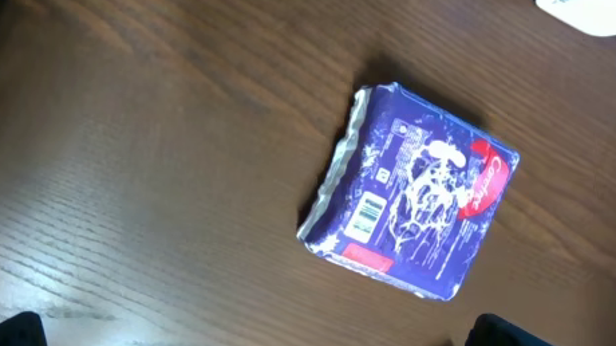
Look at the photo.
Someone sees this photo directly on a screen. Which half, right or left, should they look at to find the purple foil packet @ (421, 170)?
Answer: right
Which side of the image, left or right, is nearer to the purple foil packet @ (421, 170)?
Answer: right
